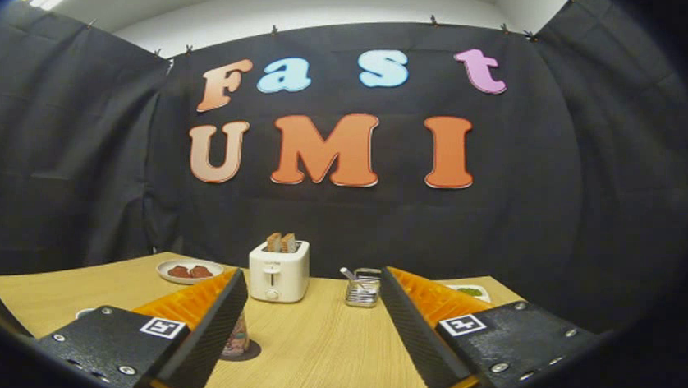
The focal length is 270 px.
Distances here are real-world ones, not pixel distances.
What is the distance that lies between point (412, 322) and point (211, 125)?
1.147 meters

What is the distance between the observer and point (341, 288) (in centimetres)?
77.5

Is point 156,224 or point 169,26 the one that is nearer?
point 156,224

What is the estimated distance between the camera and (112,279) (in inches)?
20.73

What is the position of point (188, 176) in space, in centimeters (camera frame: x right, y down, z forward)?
(-67.3, -8.2, 102.9)

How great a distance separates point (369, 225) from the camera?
888 mm

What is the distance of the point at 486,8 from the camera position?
45.93 inches

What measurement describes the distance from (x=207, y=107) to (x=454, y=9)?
1591mm

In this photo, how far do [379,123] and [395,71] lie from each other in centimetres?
24.2

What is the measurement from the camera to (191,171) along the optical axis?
102.1 cm

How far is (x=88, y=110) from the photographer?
0.641 m

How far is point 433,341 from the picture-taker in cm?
7.8

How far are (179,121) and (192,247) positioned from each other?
2.202 ft

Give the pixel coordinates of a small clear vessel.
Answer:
(237, 338)

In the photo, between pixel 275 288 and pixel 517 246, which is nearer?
pixel 275 288

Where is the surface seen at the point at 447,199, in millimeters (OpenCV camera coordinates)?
(343, 23, 849)

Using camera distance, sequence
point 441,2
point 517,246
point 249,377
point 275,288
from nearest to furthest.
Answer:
point 249,377, point 275,288, point 517,246, point 441,2

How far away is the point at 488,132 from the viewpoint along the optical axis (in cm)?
82.5
